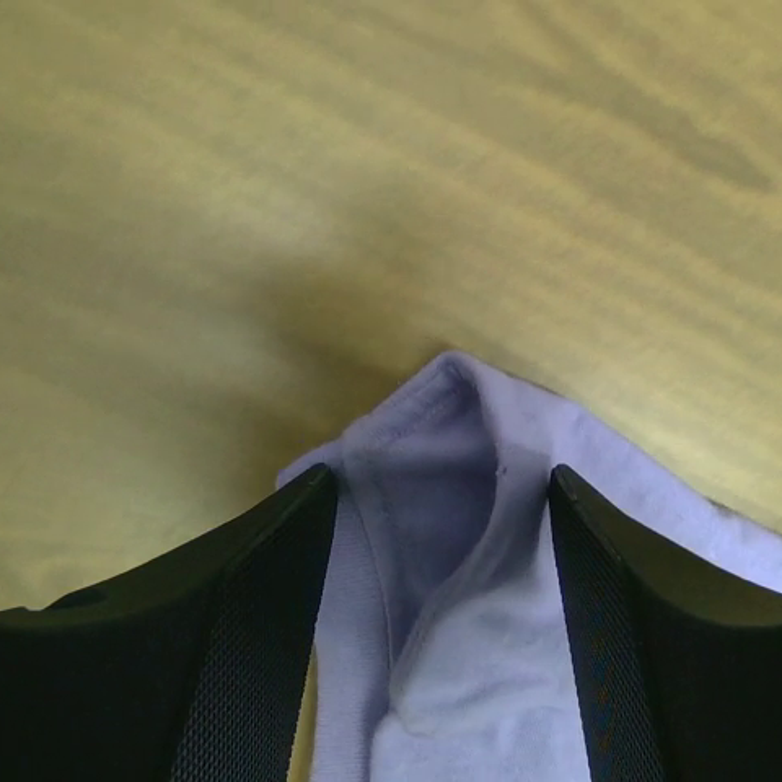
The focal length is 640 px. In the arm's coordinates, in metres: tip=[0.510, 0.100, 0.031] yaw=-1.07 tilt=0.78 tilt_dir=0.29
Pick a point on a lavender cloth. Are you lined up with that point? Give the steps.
Lavender cloth: at (461, 652)
Spot straight below the gripper: (435, 475)
Gap right in the image ≈ 0.006 m
Gap up in the image ≈ -0.047 m
Image right, in the arm's axes = (cos(yaw), sin(yaw)) = (cos(-1.07), sin(-1.07)) = (0.480, -0.877)
Image up, in the arm's axes = (-sin(yaw), cos(yaw)) = (0.877, 0.480)
Move = gap right × image right + gap up × image up = 0.006 × (0.480, -0.877) + (-0.047) × (0.877, 0.480) = (-0.038, -0.028) m
Target = tip + move = (0.510, 0.100) + (-0.038, -0.028) = (0.472, 0.072) m
Length of the move = √((-0.038)² + (-0.028)²) = 0.047 m
Lined up (within 0.02 m)? 0.047 ≥ 0.02, so no
